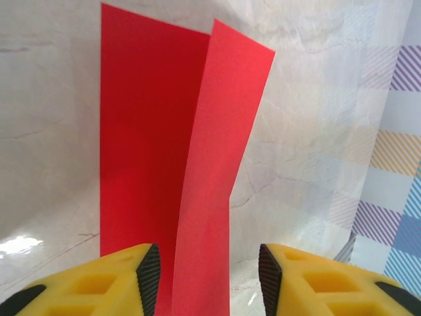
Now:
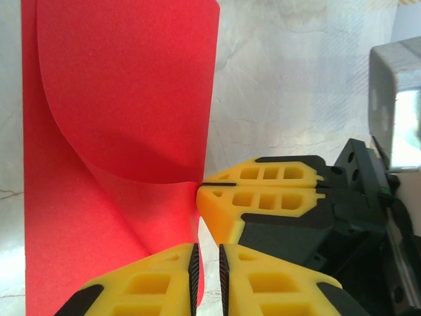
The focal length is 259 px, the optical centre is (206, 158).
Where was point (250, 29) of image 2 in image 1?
[274, 61]
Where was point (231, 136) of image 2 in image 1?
[253, 158]
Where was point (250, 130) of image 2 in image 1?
[269, 150]
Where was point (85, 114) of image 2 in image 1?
[143, 165]
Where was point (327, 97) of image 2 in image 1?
[339, 105]
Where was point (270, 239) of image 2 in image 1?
hidden
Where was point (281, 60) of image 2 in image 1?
[299, 82]
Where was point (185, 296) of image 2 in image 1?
on the gripper
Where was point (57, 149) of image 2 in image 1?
[123, 197]
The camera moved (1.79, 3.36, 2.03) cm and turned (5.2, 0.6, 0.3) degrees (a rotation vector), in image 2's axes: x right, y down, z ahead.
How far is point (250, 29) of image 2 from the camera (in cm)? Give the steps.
Match in image 1: (274, 61)
Lens distortion: small
Without the rotation = (274, 61) rotated by (-5.2, -0.6, -0.3) degrees = (269, 87)
Parallax in y = 87 - 29 = 58 px
Pixels from centre = 87 - 158 = -71 px
Depth = (focal length * move down - pixels from centre * move ahead) / parallax = (259 * 3.36 - (-71) * 2.03) / 58 = (870.24 - (-144.13)) / 58 = 1014.37 / 58 = 17.5 cm
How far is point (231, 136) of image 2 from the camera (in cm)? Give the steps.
Match in image 1: (253, 158)
Lens distortion: small
Without the rotation = (253, 158) rotated by (-5.2, -0.6, -0.3) degrees = (250, 181)
Parallax in y = 181 - 136 = 45 px
Pixels from centre = 181 - 158 = 23 px
Depth = (focal length * move down - pixels from centre * move ahead) / parallax = (259 * 3.36 - 23 * 2.03) / 45 = (870.24 - 46.69) / 45 = 823.55 / 45 = 18.3 cm
